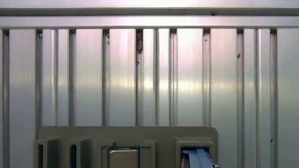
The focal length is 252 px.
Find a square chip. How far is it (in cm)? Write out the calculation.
Location: (123, 162)
Edge pixels: (109, 163), (138, 163)
Size in pixels = 138 − 109 = 29 px
Real size ≈ 3.2 cm
Depth = focal length × real size / size in pixels = 252 × 3.2 / 29 = 27.8 cm
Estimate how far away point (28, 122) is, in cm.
29.6
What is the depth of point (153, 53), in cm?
29.8
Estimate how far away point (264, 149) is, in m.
0.298
